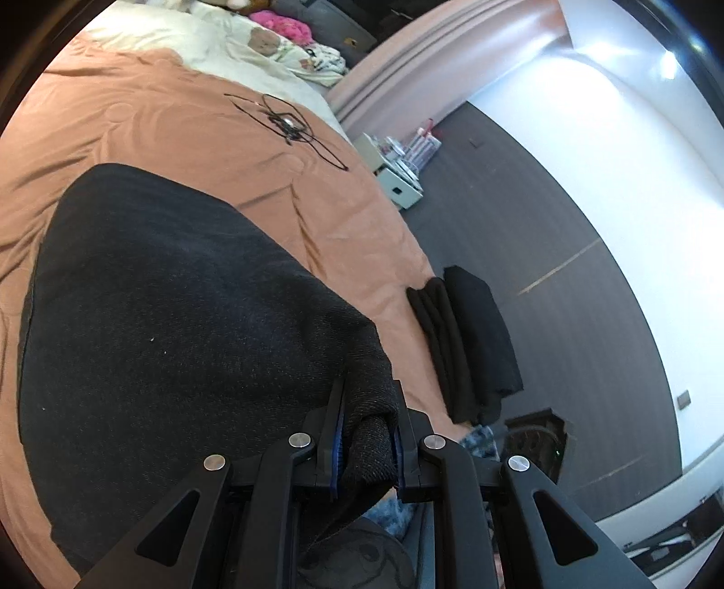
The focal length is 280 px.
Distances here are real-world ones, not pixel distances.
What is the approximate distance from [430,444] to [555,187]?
5.277 feet

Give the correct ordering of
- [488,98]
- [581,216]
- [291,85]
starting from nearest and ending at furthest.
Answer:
[291,85] < [581,216] < [488,98]

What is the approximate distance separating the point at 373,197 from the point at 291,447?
688 millimetres

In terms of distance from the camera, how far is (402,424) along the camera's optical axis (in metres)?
0.088

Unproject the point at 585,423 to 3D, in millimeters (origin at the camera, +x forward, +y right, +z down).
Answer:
(978, 1110, 547)

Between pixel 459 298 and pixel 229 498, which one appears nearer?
pixel 229 498

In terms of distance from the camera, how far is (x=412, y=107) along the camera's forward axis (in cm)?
128.8

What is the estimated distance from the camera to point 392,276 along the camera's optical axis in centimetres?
56.7

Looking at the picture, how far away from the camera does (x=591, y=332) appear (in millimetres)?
1011

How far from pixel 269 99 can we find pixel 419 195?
111.3cm

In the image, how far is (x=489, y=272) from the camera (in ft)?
4.392

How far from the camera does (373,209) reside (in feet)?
2.081

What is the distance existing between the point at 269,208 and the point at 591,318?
4.616 ft

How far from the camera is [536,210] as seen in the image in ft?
3.888

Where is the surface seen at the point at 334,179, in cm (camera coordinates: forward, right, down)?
(58.7, -6.3, -30.8)

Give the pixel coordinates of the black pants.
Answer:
(181, 345)

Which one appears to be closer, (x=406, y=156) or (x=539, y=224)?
(x=539, y=224)

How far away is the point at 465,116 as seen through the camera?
1.386m
